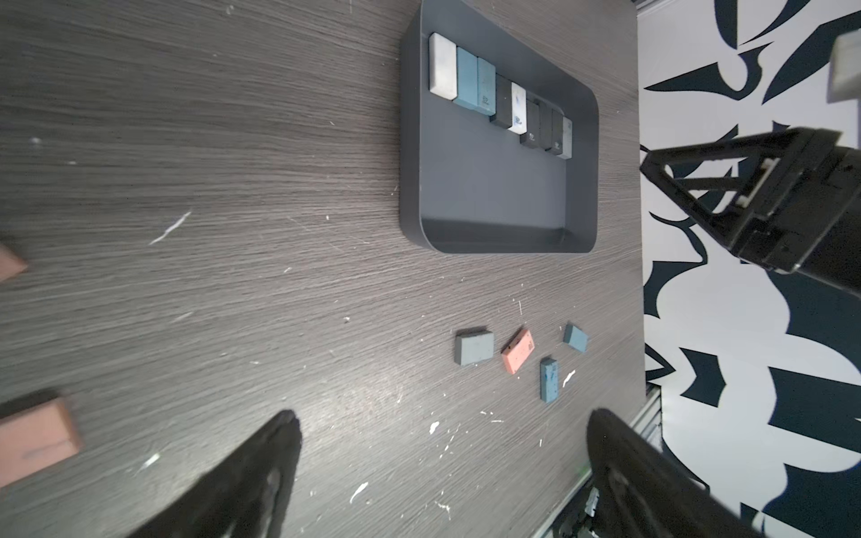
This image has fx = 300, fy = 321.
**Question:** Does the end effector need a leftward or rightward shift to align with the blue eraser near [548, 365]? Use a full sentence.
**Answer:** To reach the blue eraser near [548, 365], the hand has to go right.

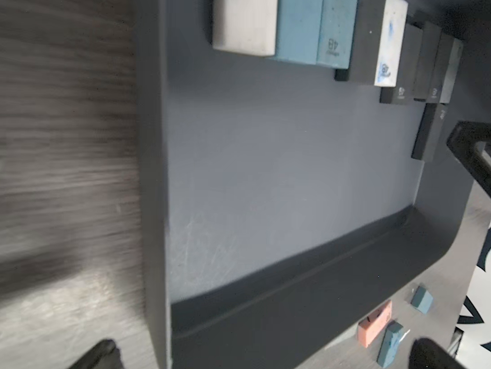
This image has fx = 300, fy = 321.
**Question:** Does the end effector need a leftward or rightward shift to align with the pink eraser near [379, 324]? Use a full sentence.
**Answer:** To reach the pink eraser near [379, 324], the hand has to go right.

